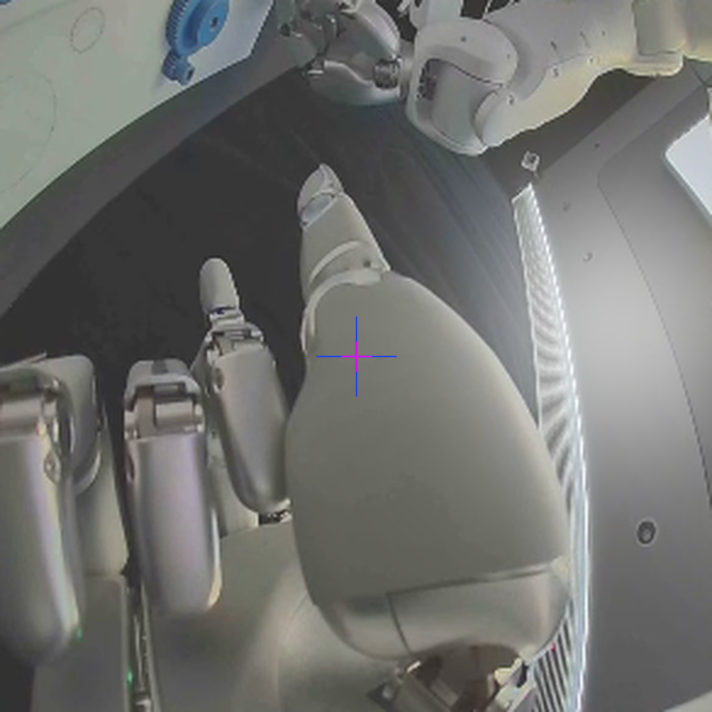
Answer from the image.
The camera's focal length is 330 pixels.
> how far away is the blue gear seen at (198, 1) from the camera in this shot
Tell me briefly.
6.1in from the camera.
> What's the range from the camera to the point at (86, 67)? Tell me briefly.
Roughly 4.6in.
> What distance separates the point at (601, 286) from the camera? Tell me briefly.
59.7in or so.
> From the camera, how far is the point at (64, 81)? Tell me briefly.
Roughly 4.2in from the viewpoint.
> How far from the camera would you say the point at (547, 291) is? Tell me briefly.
72.1in.
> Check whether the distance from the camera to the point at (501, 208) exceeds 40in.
yes
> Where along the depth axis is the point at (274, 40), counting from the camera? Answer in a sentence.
That's 14.4in.
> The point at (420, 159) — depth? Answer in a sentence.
It's 62.7in away.
